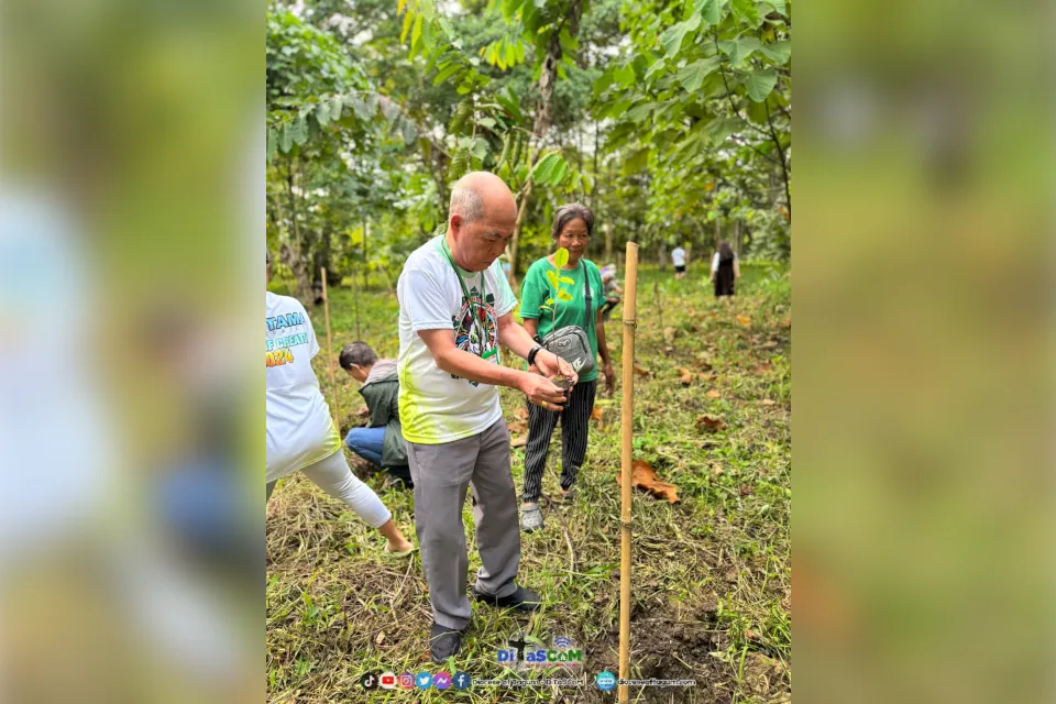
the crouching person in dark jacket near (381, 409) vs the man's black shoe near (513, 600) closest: The man's black shoe.
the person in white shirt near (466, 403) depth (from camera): 2.22 meters.
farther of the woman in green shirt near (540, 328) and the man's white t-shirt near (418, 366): The woman in green shirt.
